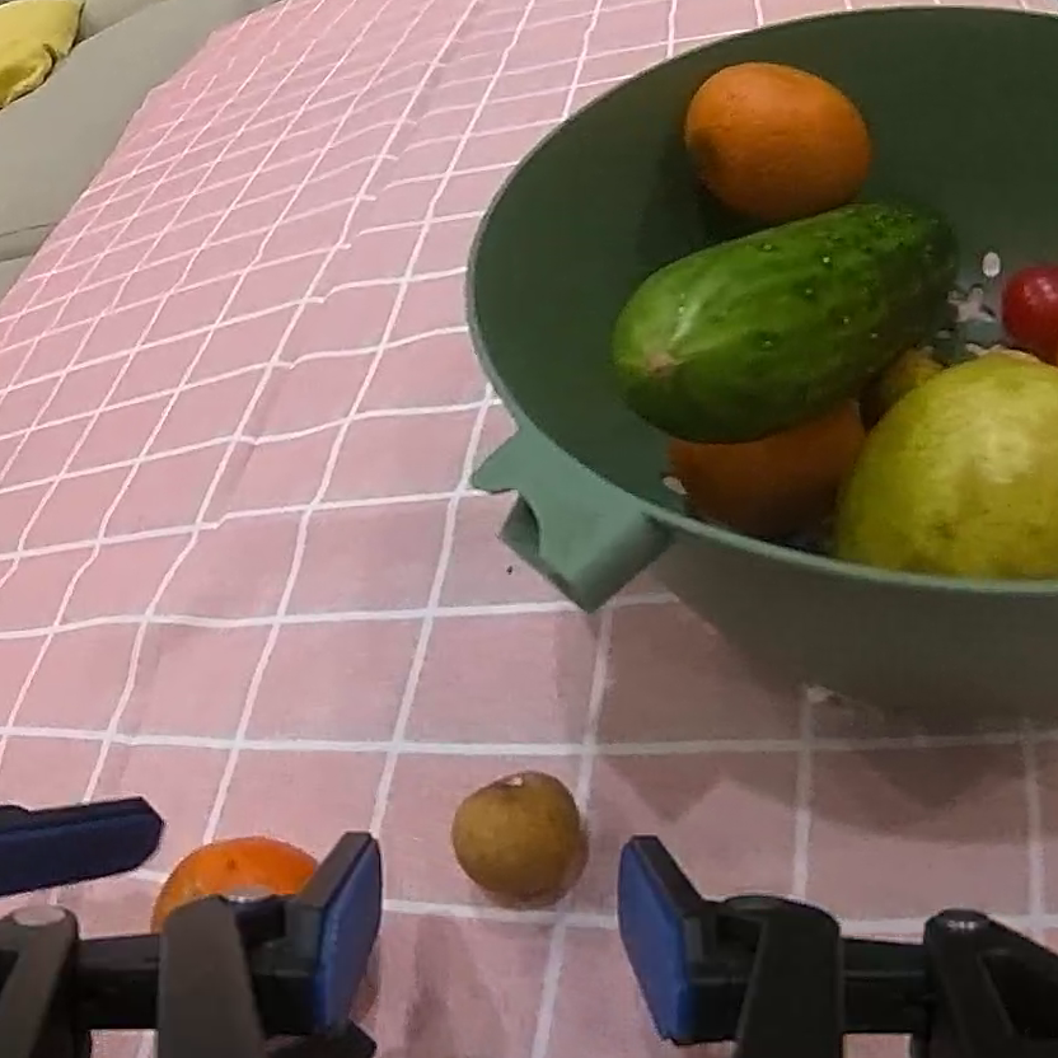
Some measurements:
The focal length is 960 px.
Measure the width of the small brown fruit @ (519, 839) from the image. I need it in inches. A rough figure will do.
The small brown fruit @ (519, 839): about 1 in.
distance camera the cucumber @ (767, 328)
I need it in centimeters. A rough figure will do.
I'd estimate 14 cm.
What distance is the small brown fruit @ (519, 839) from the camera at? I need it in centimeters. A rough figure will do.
The small brown fruit @ (519, 839) sits about 18 cm away.
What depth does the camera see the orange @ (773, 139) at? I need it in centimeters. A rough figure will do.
The camera is 19 cm from the orange @ (773, 139).
